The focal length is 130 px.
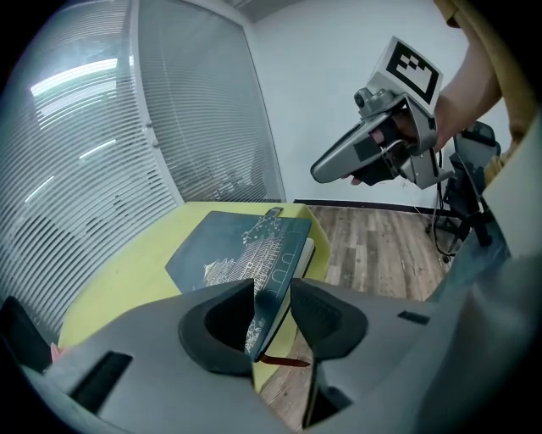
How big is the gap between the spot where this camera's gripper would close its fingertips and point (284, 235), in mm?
40

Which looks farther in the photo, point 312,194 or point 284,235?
point 312,194

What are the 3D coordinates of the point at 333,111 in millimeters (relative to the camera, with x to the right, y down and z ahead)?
(592, -1013, 954)

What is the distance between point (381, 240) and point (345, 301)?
1.279m

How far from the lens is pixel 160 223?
16.77 inches

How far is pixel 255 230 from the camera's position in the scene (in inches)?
5.74

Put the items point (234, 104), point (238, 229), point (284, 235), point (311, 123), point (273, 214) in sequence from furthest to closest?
point (311, 123), point (234, 104), point (273, 214), point (238, 229), point (284, 235)

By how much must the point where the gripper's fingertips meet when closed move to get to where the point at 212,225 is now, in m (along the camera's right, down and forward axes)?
(-0.095, -0.040, 0.066)

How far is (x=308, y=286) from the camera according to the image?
7.9cm

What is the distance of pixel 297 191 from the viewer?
1550 millimetres

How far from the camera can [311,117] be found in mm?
1044

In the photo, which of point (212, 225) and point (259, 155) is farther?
point (259, 155)

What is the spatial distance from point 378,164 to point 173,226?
511 mm

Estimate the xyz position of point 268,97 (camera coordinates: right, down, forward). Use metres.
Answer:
(-0.038, -1.207, 1.022)

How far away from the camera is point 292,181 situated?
1.489 m

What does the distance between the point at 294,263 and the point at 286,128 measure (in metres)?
1.421

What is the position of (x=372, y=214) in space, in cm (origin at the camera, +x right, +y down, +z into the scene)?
(113.4, -2.8, 122.7)

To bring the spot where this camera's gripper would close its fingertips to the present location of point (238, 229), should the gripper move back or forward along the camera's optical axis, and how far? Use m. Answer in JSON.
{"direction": "forward", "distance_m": 0.044}

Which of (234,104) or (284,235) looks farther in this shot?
(234,104)

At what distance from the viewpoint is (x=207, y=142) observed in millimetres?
661

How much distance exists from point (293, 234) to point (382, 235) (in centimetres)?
130.6

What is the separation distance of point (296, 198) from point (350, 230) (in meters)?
0.749

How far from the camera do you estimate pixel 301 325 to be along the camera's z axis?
7.7 cm

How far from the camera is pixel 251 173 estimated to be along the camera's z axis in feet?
3.370

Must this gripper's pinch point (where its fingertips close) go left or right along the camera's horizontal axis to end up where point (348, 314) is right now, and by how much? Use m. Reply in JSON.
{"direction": "right", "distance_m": 0.029}

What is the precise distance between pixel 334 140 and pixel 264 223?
4.562 ft

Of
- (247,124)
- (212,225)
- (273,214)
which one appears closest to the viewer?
(212,225)
